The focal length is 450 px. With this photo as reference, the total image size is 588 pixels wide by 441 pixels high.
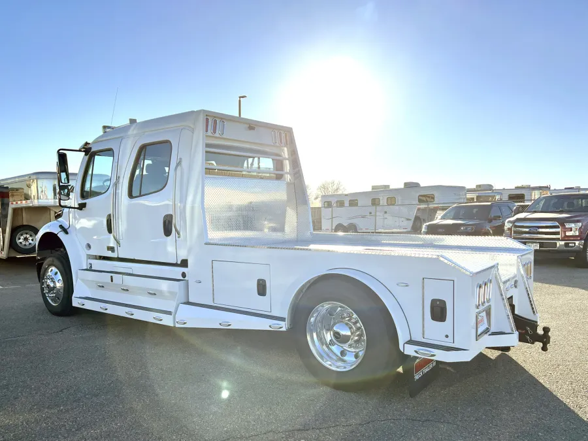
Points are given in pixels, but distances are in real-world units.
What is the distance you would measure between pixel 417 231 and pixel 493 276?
17137 mm

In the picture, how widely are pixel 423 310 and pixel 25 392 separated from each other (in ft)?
10.9

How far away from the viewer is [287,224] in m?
5.87

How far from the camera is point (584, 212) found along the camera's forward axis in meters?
11.3

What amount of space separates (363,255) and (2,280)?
988cm

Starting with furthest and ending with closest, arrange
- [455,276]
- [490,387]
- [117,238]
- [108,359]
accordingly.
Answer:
1. [117,238]
2. [108,359]
3. [490,387]
4. [455,276]

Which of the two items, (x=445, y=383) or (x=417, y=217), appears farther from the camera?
(x=417, y=217)

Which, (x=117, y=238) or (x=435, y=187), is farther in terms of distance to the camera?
(x=435, y=187)

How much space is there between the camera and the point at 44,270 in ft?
21.1

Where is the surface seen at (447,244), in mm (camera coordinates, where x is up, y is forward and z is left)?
(-266, 5059, -1738)

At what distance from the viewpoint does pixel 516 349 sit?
4.67 meters

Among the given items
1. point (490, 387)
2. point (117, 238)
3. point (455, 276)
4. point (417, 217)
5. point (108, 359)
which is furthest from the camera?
point (417, 217)

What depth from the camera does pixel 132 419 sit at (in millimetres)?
3248

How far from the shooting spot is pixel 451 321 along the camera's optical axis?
9.78ft

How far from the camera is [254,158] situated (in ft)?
18.6

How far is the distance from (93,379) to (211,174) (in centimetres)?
237

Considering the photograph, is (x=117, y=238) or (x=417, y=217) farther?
(x=417, y=217)

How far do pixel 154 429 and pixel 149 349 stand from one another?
1857mm

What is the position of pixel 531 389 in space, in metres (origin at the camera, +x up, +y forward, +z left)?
(-1.38, 3.68, -1.95)

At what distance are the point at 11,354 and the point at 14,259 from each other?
11503 millimetres

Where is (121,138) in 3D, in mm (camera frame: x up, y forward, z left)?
(1025, 5578, 2144)

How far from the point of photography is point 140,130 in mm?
5348

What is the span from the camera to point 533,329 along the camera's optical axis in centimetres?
378
